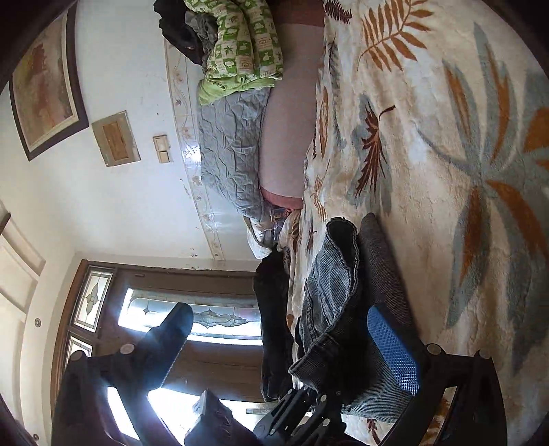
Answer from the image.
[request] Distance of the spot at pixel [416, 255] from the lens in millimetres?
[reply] Roughly 134 mm
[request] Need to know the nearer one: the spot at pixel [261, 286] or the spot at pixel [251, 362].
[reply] The spot at pixel [261, 286]
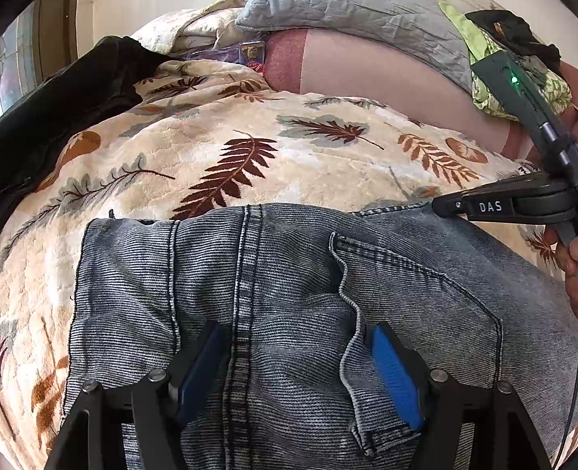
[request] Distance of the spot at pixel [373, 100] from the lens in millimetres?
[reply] Roughly 506 mm
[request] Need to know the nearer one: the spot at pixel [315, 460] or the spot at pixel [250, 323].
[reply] The spot at pixel [315, 460]
